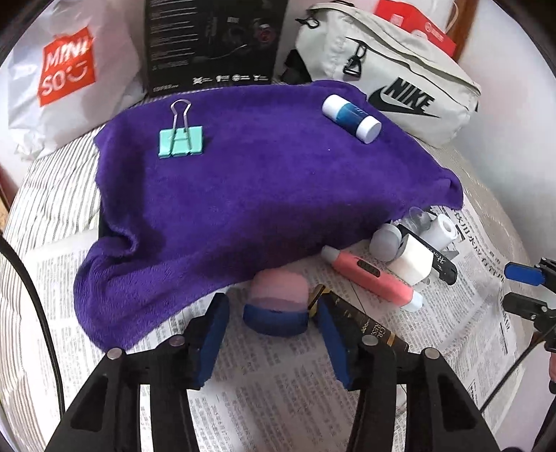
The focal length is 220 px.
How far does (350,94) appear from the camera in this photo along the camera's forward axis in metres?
0.278

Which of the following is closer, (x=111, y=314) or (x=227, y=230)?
(x=111, y=314)

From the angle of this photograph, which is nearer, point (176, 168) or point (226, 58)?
point (176, 168)

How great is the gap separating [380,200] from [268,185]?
8.8 cm

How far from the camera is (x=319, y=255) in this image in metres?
0.153

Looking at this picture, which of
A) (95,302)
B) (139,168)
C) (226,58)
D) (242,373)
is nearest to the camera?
(95,302)

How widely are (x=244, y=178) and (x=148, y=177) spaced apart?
0.085 m

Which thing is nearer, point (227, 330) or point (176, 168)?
point (227, 330)

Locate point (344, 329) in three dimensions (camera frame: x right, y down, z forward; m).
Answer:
(0.028, 0.043, 0.082)

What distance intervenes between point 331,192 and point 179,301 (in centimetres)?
14.5

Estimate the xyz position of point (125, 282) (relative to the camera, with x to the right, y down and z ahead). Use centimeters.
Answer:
(-7.1, 2.5, 8.2)

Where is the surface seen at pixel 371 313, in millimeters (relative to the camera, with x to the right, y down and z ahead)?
(65, 59, 133)

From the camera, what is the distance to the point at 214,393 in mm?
90

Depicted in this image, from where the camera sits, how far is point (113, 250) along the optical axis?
0.094 m

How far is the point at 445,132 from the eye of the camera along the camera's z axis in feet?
0.992

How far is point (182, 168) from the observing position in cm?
17.5

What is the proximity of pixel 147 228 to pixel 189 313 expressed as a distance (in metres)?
0.067

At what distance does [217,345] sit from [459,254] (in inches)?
9.89

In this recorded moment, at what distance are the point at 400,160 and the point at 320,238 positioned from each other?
0.189 m

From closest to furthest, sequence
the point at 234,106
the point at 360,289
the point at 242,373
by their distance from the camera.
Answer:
the point at 242,373, the point at 360,289, the point at 234,106

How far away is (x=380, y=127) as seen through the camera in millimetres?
237

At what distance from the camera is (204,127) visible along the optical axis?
0.705ft

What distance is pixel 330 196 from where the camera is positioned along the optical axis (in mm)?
182
